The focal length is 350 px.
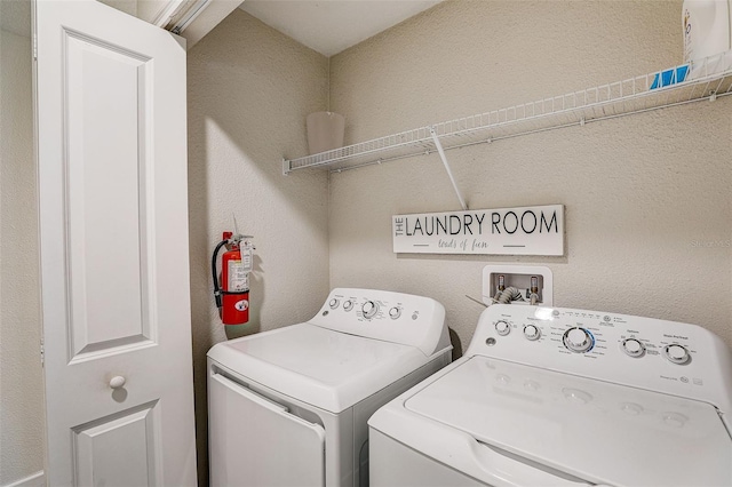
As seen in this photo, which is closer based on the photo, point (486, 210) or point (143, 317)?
point (143, 317)

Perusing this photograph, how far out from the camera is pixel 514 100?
1.43 metres

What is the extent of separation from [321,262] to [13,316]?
1.31m

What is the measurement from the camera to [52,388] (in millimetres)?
1002

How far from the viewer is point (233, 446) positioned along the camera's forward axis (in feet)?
4.03

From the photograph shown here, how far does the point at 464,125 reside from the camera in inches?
61.4

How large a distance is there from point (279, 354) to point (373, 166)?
1.08 metres

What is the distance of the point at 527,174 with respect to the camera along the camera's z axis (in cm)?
140

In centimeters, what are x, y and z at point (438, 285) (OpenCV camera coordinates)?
(34, 20, 165)

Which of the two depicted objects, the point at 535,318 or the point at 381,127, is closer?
the point at 535,318

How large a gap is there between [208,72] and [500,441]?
171cm

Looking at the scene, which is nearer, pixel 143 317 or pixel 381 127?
pixel 143 317

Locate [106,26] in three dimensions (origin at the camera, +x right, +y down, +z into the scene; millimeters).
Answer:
(-808, -676, 1096)

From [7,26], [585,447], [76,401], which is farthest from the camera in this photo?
[7,26]

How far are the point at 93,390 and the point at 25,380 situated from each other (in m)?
0.57

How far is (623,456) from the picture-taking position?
0.68 meters

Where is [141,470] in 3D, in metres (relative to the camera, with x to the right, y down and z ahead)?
(-0.75, 0.76, 1.18)

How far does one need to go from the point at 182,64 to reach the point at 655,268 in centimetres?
178

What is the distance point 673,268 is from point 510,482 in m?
0.93

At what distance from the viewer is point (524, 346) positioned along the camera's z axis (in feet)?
3.86

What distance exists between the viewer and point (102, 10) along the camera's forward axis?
109cm

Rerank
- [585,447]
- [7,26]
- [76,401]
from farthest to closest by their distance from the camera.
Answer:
[7,26], [76,401], [585,447]

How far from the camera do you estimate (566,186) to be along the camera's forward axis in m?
1.32
